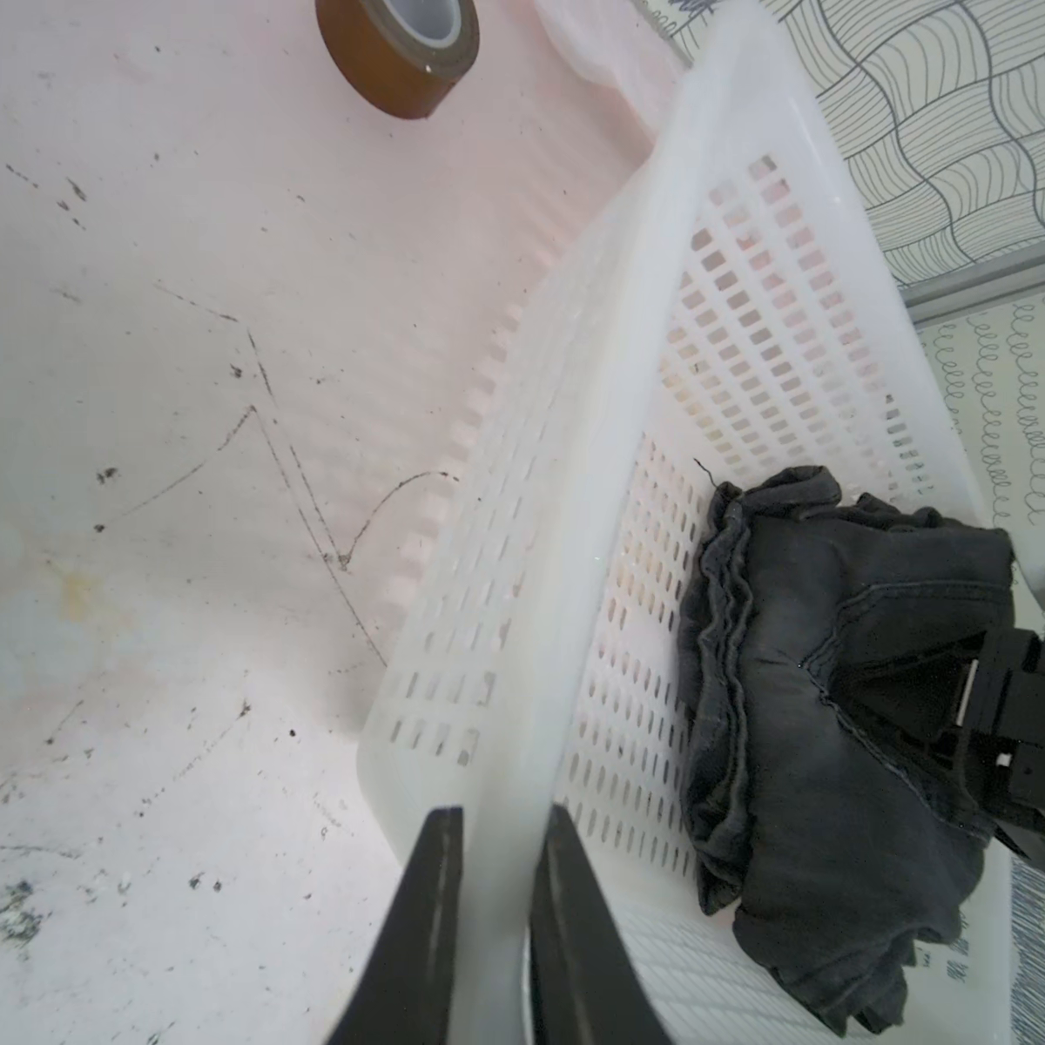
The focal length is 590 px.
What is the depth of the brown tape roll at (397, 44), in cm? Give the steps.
Actual span ≈ 5.4 cm
Edges: (333, 60), (475, 60)
Span in pixels = 475 − 333 = 142 px
Distance = focal length × actual span ÷ span in pixels = 590 × 5.4 ÷ 142 = 22.4 cm
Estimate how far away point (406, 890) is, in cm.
7.6
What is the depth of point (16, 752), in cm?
13.9
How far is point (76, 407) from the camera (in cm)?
15.4
